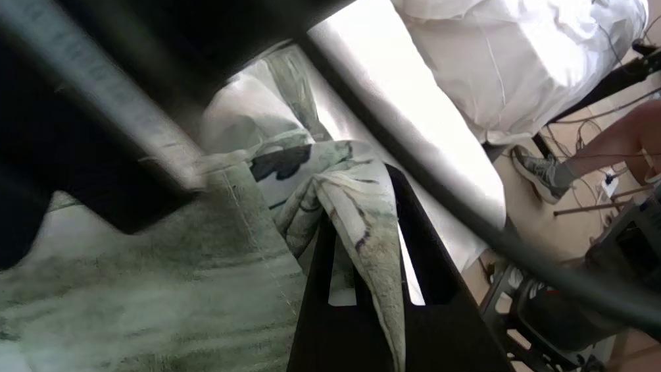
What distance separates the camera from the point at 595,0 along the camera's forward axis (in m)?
1.077

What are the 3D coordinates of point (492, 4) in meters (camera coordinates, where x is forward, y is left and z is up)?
(0.934, -0.350, 0.392)

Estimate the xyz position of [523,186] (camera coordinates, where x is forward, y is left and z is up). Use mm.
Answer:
(1770, -794, -1)

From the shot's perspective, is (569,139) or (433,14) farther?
(569,139)

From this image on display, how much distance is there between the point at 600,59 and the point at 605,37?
0.053m

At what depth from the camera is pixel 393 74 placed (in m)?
0.472

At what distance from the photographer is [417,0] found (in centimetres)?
93.9

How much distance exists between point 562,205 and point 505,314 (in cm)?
159.6

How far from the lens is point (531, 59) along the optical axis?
37.50 inches

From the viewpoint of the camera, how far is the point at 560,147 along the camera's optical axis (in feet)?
6.186

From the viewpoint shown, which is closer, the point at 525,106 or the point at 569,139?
the point at 525,106

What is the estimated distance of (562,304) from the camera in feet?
1.471

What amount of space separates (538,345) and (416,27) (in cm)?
80.3

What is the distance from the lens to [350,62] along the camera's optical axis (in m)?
0.451

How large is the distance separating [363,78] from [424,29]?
67.8 centimetres

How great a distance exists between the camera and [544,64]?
3.103 ft

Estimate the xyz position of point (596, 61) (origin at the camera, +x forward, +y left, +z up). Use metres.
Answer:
(1.041, -0.643, 0.300)

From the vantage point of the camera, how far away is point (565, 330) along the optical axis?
45.5 centimetres

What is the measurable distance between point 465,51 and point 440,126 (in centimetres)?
60.0

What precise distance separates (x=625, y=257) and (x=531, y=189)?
150.4cm
